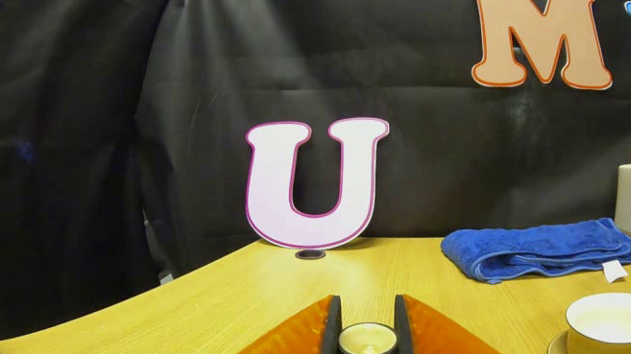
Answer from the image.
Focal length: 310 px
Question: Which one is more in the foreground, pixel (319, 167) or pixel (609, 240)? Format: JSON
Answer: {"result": "pixel (609, 240)"}

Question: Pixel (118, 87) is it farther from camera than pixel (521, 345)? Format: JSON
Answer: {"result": true}

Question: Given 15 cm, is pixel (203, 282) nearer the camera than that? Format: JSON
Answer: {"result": false}

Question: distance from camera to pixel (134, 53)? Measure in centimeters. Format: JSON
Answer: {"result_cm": 54.9}

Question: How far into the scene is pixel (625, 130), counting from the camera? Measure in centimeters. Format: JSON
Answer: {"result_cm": 41.0}

